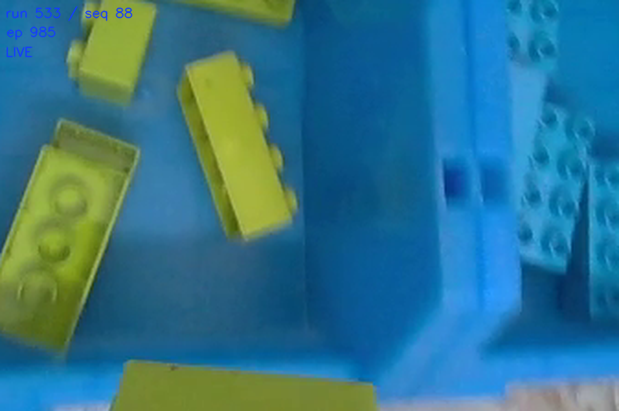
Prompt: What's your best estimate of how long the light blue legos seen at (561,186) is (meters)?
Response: 0.066 m

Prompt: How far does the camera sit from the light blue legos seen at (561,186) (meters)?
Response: 0.289 m

